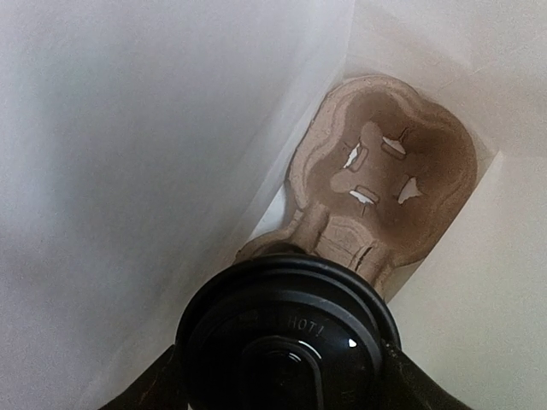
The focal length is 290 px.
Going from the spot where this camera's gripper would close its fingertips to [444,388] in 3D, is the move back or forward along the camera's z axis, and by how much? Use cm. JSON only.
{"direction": "forward", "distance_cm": 9.6}

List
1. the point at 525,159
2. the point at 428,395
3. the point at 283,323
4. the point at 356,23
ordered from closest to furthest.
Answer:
the point at 428,395 < the point at 283,323 < the point at 525,159 < the point at 356,23

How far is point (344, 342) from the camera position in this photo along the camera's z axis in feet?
0.248

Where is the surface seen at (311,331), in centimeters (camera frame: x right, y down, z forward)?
(0.9, 3.4, 7.7)

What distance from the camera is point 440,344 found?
0.192m

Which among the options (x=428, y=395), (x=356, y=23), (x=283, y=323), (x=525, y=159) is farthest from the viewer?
(x=356, y=23)

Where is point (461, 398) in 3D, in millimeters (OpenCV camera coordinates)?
(162, 167, 184)

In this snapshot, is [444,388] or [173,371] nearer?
[173,371]

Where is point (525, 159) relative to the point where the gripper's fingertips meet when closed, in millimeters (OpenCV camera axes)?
(201, -95, 82)

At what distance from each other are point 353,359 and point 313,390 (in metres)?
0.017

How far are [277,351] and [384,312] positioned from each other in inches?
1.55

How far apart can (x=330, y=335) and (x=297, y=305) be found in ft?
0.043

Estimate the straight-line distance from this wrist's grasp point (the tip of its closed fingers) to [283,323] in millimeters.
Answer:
26

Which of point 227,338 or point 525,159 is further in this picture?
point 525,159

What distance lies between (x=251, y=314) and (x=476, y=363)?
0.748 feet

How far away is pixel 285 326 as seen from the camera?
7.8 centimetres

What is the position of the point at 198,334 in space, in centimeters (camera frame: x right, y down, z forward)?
(-2.5, 3.9, 8.2)

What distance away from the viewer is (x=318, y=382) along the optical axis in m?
0.077

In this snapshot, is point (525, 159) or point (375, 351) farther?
point (525, 159)

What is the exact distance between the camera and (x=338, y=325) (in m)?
0.077

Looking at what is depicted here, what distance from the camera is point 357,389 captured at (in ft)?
0.249

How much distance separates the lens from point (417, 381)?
0.064 m

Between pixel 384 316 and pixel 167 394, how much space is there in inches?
2.97

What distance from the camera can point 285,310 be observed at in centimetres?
7.8

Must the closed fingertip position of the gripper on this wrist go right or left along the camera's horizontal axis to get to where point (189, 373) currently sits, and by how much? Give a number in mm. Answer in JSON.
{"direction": "left", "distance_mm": 30}

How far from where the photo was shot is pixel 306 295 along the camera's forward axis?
7.9 centimetres

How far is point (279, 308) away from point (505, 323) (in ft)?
0.733
